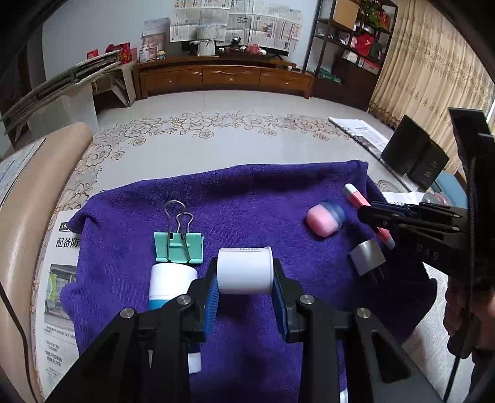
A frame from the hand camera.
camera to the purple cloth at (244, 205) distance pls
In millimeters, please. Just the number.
194
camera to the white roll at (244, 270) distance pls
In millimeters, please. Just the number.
96
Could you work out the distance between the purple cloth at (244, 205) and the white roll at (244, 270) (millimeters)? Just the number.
106
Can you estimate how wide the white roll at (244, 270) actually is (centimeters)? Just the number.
3
